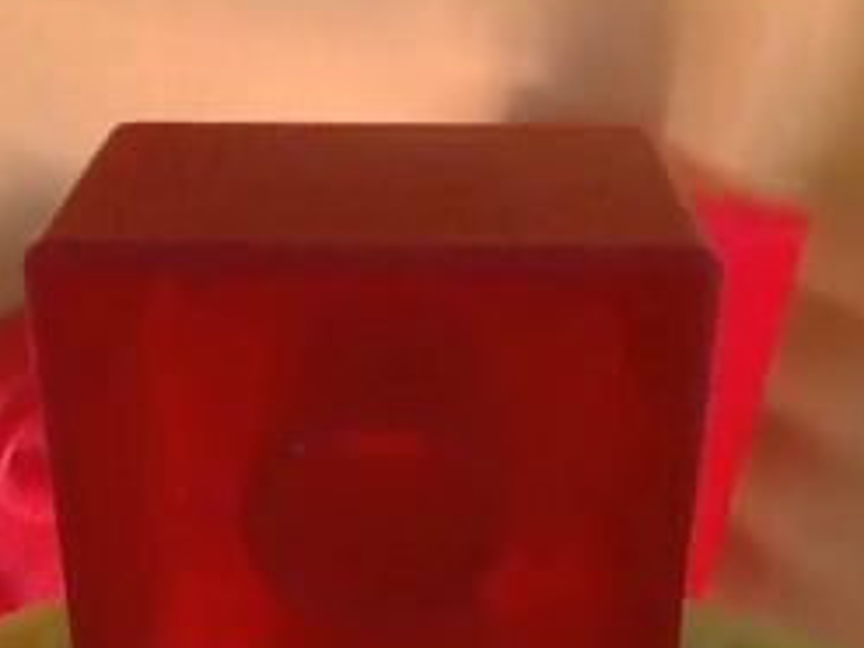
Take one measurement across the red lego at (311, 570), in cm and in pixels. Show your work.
Physical size ≈ 3.1 cm
Edges: (64, 570), (687, 570)
Size in the image = 687 − 64 = 623 px
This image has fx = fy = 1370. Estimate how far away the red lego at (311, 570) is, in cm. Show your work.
Depth = focal length × physical size / size in the image = 1370 × 3.1 / 623 = 6.8 cm
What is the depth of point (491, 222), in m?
0.065
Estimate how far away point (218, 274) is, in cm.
6.3
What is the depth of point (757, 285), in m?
0.146
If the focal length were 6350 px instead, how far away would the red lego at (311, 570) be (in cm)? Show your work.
Depth = focal length × physical size / size in the image = 6350 × 3.1 / 623 = 31.6 cm
